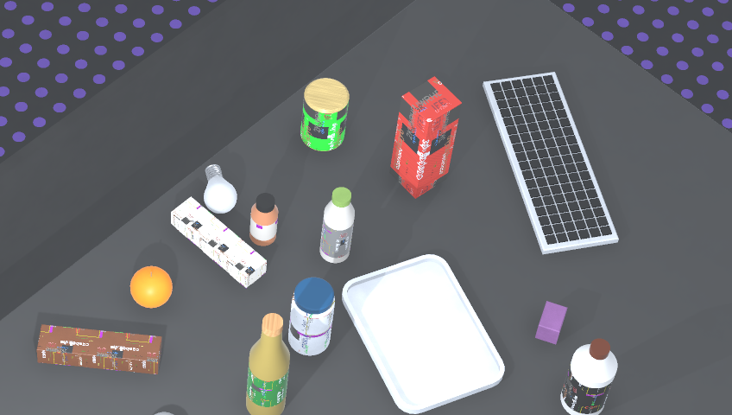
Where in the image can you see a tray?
(422,334)

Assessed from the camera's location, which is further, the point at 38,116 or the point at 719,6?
the point at 719,6

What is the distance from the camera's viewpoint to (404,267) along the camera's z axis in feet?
10.700

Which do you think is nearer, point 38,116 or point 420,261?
point 420,261

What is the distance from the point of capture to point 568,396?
10.210ft

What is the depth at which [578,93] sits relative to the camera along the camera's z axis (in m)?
3.513

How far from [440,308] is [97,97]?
643 mm

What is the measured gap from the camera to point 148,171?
3513 millimetres

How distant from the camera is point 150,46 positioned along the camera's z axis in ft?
14.135

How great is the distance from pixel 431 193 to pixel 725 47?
132.0 centimetres

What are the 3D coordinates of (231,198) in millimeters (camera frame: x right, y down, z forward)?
(-216, -15, 3269)

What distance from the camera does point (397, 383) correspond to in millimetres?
3139

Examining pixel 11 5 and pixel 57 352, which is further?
pixel 11 5

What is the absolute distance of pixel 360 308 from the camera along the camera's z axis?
321.4 cm

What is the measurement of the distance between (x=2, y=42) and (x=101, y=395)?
55.07 inches

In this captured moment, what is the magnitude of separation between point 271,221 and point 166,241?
0.178 meters

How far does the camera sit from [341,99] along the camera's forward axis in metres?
3.319

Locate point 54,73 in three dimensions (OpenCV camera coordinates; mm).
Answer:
(-650, -280, 4244)
